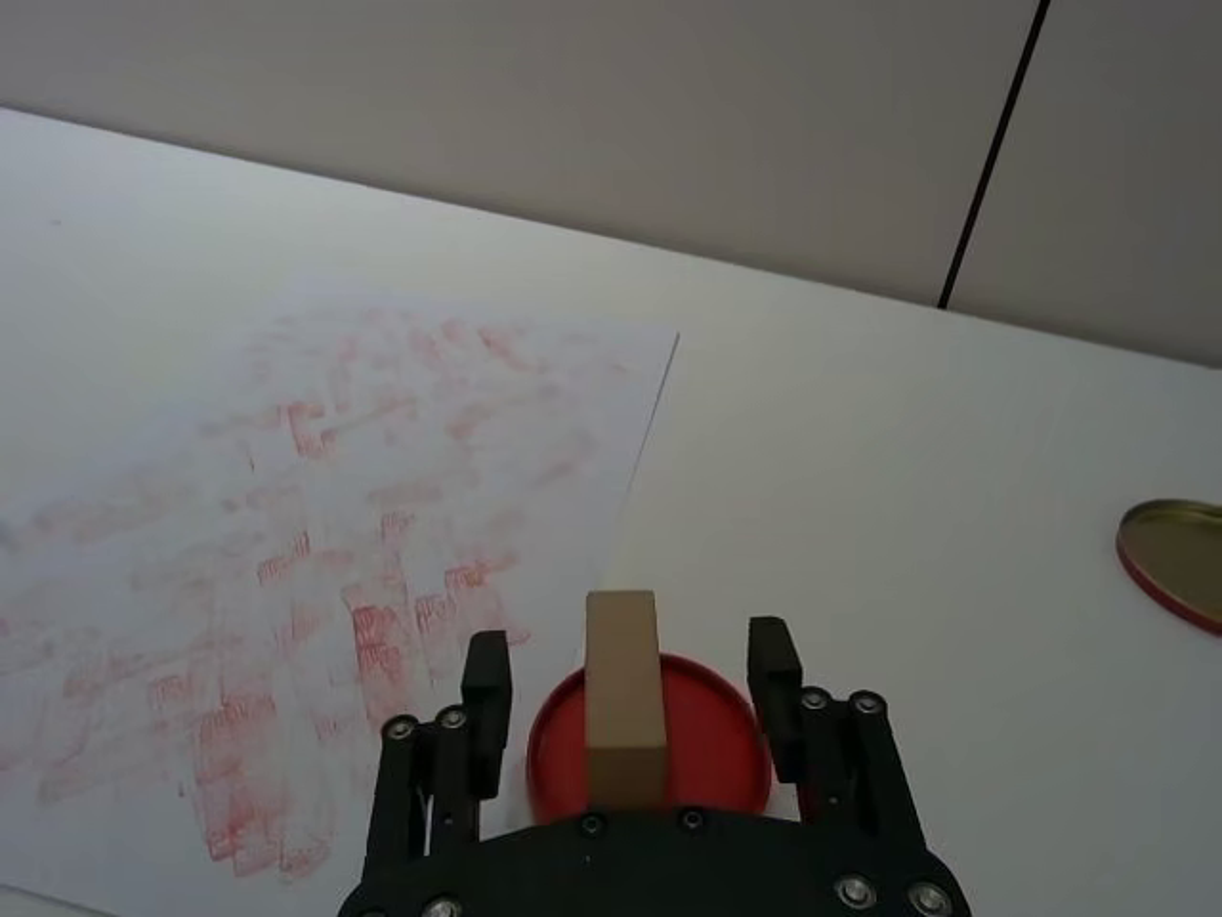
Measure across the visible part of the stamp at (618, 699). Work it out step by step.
Physical size ≈ 1.6 cm
Edges: (585, 699), (663, 699)
Size in pixels = 663 - 585 = 78 px
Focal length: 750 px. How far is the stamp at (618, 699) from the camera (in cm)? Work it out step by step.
Depth = focal length * physical size / size in pixels = 750 * 1.6 / 78 = 15.4 cm
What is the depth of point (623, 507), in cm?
28.1
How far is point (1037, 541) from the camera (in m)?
0.28
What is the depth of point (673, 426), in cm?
32.0
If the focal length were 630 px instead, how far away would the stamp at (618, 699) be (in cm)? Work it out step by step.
Depth = focal length * physical size / size in pixels = 630 * 1.6 / 78 = 12.9 cm
